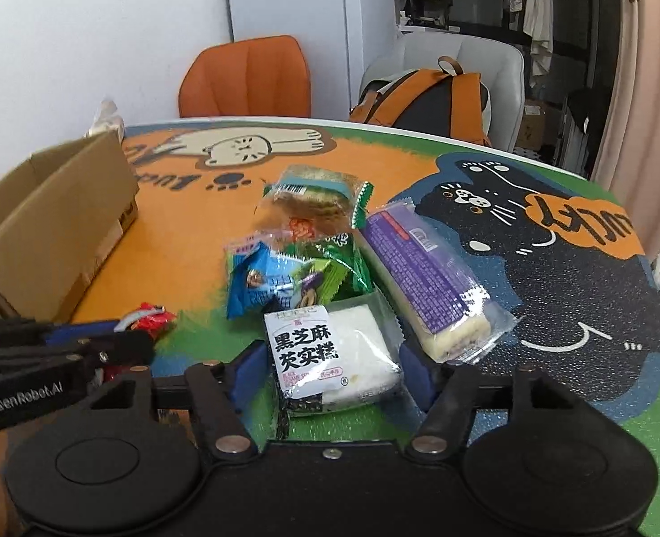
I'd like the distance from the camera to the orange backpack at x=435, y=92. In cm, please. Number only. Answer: 66.7
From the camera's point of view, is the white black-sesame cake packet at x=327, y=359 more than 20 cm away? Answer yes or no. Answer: no
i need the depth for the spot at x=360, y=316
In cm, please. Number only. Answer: 14.9
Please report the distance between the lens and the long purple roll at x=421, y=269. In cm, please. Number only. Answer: 18.8
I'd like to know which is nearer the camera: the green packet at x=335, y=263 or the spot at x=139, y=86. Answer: green packet at x=335, y=263
